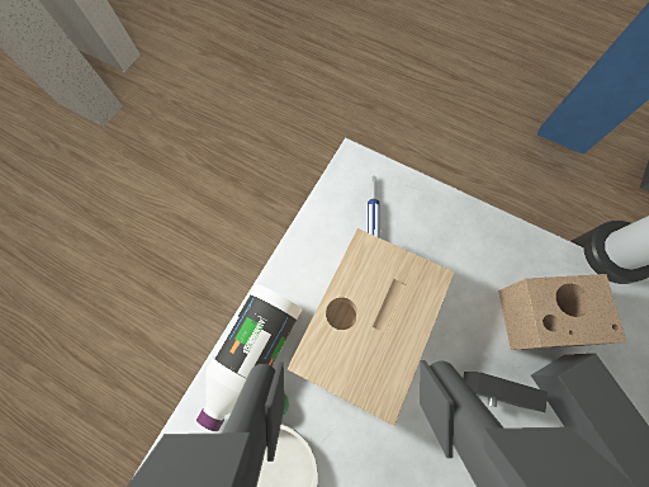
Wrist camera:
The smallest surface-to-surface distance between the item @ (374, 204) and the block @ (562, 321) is 17.8 centimeters.
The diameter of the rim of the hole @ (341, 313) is 4.0 centimeters.
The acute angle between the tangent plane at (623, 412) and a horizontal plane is 0 deg.
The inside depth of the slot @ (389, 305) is 0.6 centimeters.
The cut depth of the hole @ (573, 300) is 5.5 centimeters.
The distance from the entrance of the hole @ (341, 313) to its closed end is 3.3 centimeters.
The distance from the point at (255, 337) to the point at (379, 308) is 15.3 centimeters.
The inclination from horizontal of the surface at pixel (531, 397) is 0 deg.
